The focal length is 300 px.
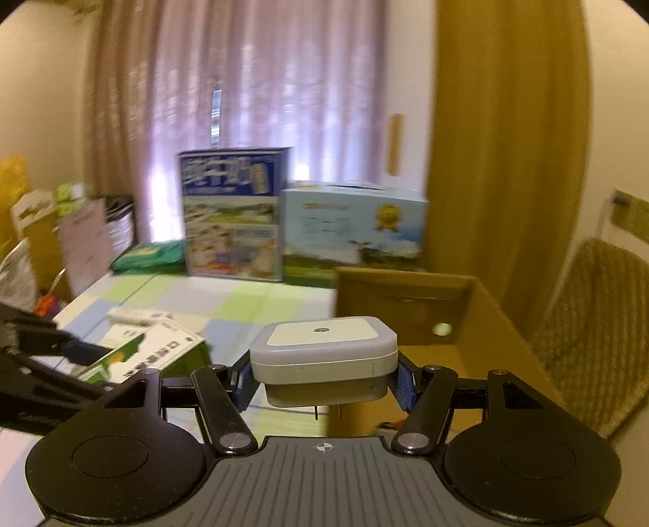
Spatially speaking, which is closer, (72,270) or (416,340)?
(416,340)

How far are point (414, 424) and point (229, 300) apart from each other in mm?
533

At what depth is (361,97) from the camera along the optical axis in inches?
47.97

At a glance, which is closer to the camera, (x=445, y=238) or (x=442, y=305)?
(x=442, y=305)

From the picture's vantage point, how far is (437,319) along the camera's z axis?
0.44m

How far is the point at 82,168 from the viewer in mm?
1405

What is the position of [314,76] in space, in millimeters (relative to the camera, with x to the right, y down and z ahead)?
(-21, -957, 1205)

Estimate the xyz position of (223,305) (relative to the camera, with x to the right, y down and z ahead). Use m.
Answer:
(-0.177, 0.054, 0.540)

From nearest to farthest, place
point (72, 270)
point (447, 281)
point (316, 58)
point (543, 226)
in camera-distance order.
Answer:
point (447, 281) → point (543, 226) → point (72, 270) → point (316, 58)

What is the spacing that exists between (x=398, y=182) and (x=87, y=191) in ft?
4.72

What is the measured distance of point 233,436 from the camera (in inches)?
2.27

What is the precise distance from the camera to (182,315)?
0.50 metres

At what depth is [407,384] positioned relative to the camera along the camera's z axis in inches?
3.77

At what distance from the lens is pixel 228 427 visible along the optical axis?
6.0 cm

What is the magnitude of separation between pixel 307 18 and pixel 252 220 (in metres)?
1.26

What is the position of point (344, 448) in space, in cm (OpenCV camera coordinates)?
(0.5, 3.6, 5.5)

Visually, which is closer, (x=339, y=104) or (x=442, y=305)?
(x=442, y=305)

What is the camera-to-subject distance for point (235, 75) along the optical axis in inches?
47.64

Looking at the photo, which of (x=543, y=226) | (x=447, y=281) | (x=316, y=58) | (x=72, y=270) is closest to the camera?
(x=447, y=281)

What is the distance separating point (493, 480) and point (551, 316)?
0.85 m

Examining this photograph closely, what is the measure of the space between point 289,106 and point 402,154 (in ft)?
2.36

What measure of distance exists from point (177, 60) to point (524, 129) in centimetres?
158.7

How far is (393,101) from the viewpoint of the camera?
3.310 feet
